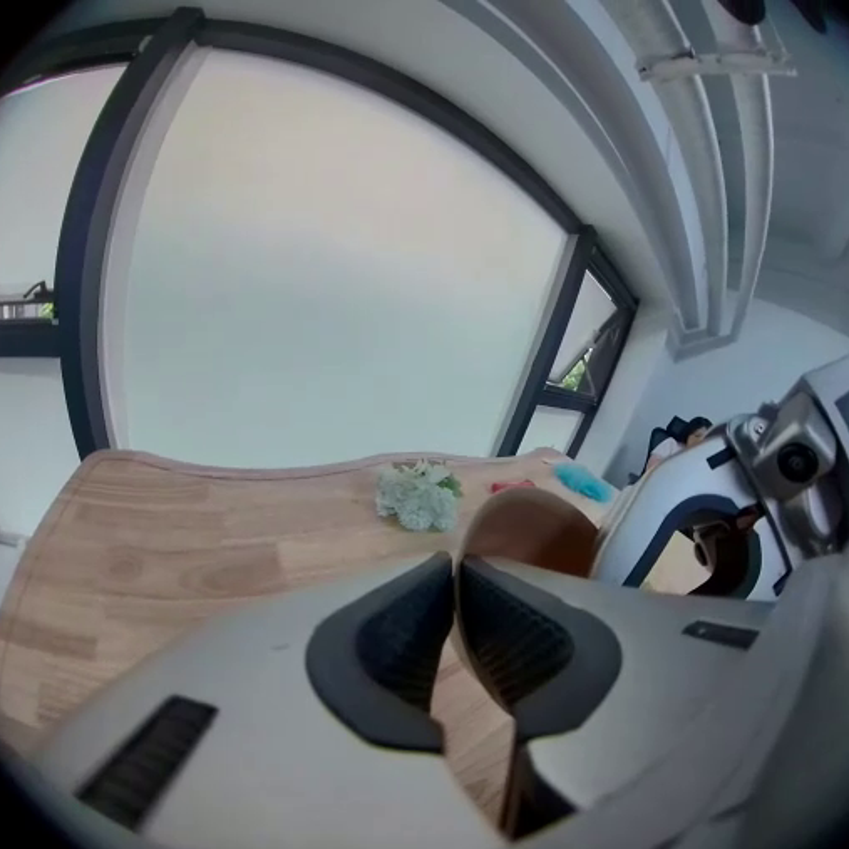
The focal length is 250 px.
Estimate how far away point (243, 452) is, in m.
0.660
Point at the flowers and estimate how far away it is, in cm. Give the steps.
Position in the image: (417, 498)
Opposite edges: (375, 496), (459, 496)
Apparent span = 459 - 375 = 84 px
Physical span ≈ 13.6 cm
Distance = focal length · physical span / apparent span = 250 · 13.6 / 84 = 40.5 cm
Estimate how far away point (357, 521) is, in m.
0.364
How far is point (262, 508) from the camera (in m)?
0.312
